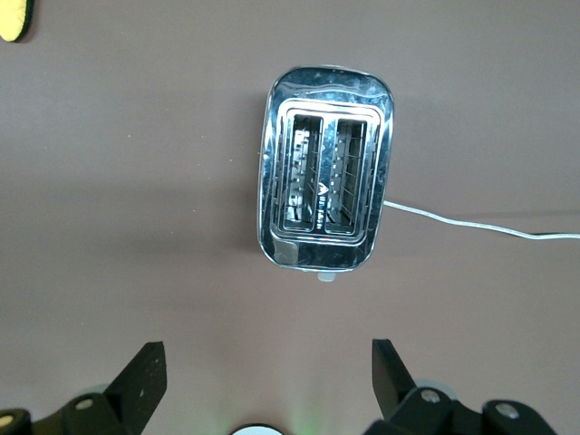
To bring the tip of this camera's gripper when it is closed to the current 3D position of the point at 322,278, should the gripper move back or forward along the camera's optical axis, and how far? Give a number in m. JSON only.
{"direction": "forward", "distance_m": 0.350}

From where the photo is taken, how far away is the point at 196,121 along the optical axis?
57.9cm

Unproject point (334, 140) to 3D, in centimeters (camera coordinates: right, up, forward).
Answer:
(5.1, 9.3, 41.8)

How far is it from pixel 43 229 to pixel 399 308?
65.5 centimetres

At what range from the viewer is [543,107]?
0.583 meters

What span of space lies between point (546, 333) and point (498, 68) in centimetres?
50.3

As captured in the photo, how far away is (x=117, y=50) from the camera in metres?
0.554

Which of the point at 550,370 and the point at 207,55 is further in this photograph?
the point at 550,370

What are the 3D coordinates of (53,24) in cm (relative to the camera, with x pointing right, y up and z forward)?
(-37.3, 30.5, 54.4)

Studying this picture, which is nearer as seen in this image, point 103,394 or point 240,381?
point 103,394

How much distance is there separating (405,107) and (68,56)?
0.550 metres

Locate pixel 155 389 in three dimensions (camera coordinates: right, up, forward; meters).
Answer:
(-0.055, -0.069, 0.141)

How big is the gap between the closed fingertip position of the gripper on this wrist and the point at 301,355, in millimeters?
551

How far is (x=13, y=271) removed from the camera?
2.054ft

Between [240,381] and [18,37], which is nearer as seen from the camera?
[18,37]

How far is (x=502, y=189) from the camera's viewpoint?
612 millimetres

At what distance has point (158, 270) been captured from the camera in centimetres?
63.3

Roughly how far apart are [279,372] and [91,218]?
44.9 centimetres

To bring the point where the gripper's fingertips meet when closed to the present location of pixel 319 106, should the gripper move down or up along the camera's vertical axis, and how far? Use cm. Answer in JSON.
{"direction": "up", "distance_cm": 19.0}

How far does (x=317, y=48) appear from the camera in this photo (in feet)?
1.834

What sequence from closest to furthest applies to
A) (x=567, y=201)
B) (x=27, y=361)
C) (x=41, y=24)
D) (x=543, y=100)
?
(x=41, y=24)
(x=543, y=100)
(x=567, y=201)
(x=27, y=361)

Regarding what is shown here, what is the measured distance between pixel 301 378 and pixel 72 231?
0.503 m

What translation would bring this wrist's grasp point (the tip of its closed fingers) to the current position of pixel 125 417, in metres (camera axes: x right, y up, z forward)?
(-0.045, -0.006, -0.048)

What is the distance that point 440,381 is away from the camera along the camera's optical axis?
2.270ft

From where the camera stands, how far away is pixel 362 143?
43.4 cm

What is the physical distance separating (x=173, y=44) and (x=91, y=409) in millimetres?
576

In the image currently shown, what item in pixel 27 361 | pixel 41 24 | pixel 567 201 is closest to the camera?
pixel 41 24
